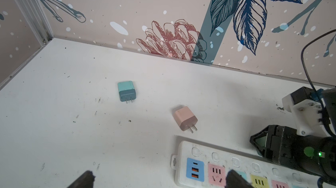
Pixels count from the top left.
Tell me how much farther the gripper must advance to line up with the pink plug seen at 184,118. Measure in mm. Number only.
207
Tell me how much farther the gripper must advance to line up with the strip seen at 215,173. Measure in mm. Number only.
107
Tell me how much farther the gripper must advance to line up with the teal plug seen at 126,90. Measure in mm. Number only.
258
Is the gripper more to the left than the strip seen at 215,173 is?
yes
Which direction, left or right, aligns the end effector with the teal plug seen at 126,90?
left
